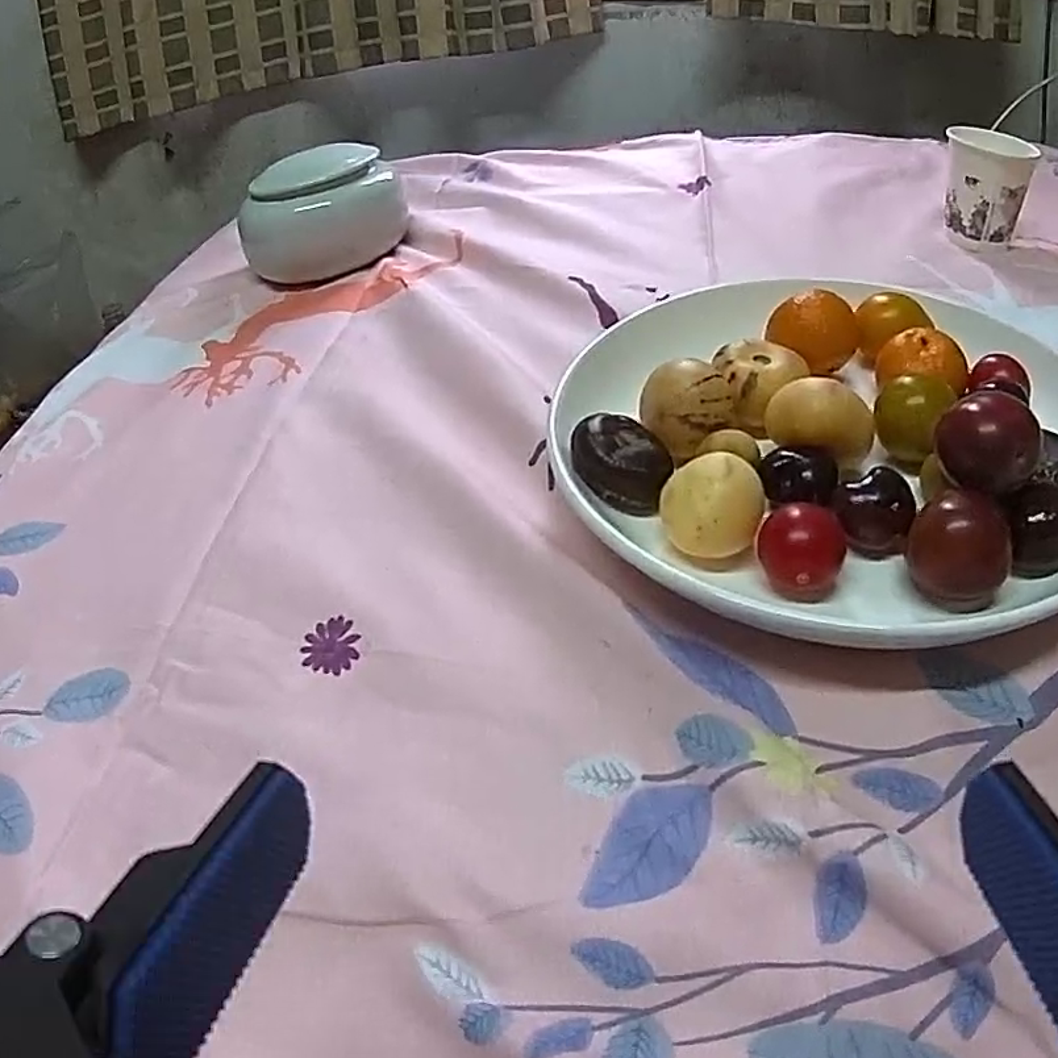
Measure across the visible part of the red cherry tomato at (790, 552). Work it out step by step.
Real size ≈ 3.2 cm
Edges: (755, 552), (846, 552)
Size in the image = 846 − 755 = 91 px
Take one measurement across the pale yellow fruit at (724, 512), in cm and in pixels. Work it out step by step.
Real size ≈ 3.6 cm
Edges: (663, 494), (760, 523)
Size in the image = √((760 − 663)² + (523 − 494)²) = 101 px
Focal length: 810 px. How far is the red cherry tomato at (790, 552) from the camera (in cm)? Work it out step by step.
Distance from the camera = focal length × real size ÷ size in the image = 810 × 3.2 ÷ 91 = 28.5 cm
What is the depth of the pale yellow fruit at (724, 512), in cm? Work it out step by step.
Distance from the camera = focal length × real size ÷ size in the image = 810 × 3.6 ÷ 101 = 28.9 cm
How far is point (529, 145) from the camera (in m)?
1.168
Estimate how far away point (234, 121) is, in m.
1.101
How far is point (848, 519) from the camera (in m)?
0.294
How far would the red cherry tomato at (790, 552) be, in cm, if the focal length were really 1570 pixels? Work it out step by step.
Distance from the camera = focal length × real size ÷ size in the image = 1570 × 3.2 ÷ 91 = 55.2 cm
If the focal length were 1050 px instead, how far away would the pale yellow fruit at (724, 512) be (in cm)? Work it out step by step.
Distance from the camera = focal length × real size ÷ size in the image = 1050 × 3.6 ÷ 101 = 37.4 cm
